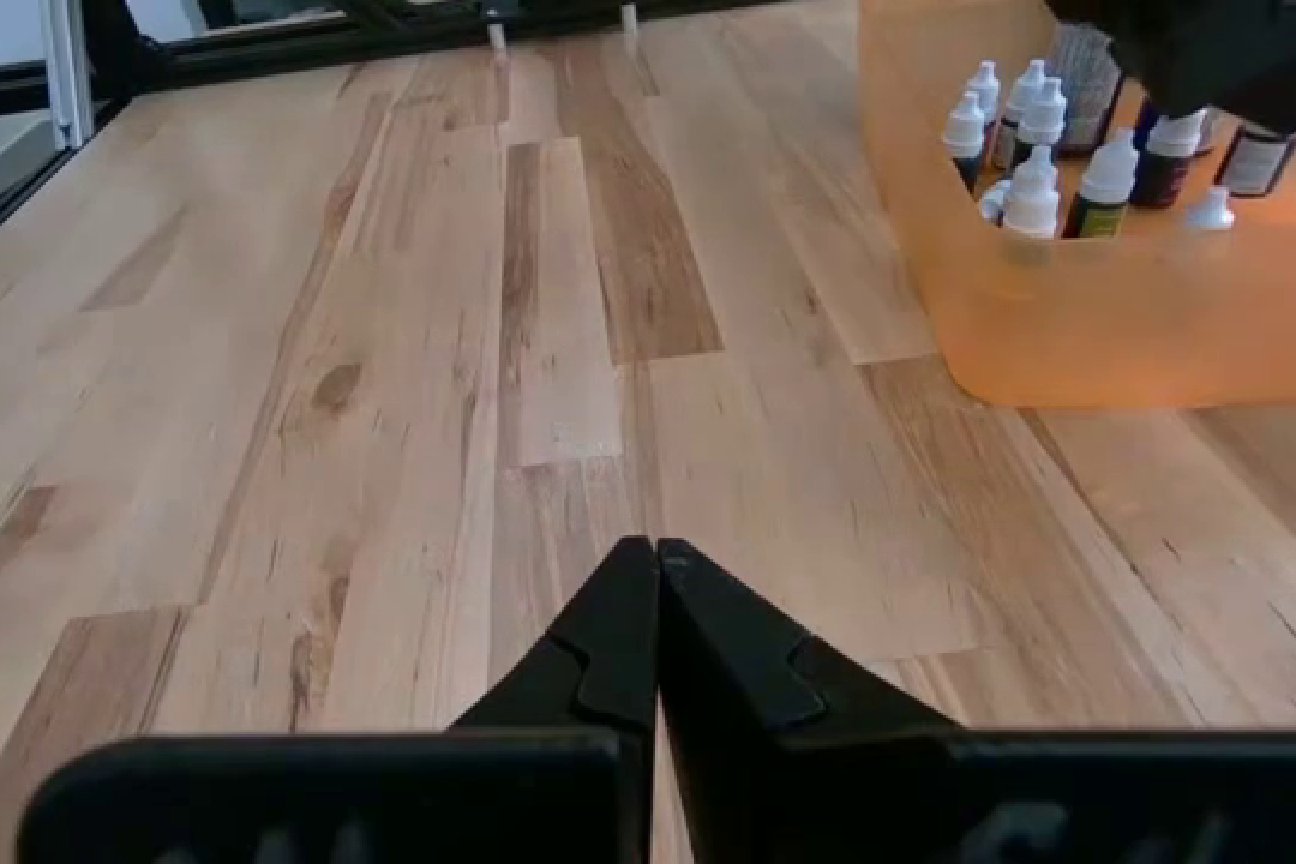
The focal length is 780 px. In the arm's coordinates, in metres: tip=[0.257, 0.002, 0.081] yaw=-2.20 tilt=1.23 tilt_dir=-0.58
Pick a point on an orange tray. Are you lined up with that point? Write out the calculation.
Orange tray: at (1162, 315)
Going straight down, the gripper lands at: (686, 850)
Gap right in the picture ≈ 0.158 m
Gap up in the picture ≈ 0.128 m
Picture right, in the arm's axes = (cos(yaw), sin(yaw)) = (cos(-2.20), sin(-2.20)) = (-0.589, -0.808)
Picture up, in the arm's axes = (-sin(yaw), cos(yaw)) = (0.808, -0.589)
Move = gap right × picture right + gap up × picture up = 0.158 × (-0.589, -0.808) + 0.128 × (0.808, -0.589) = (0.010, -0.203) m
Goal = tip + move = (0.257, 0.002) + (0.010, -0.203) = (0.267, -0.201) m
Distance to move = √(0.010² + (-0.203)²) = 0.203 m
Lined up (within 0.02 m)? 0.203 ≥ 0.02, so no
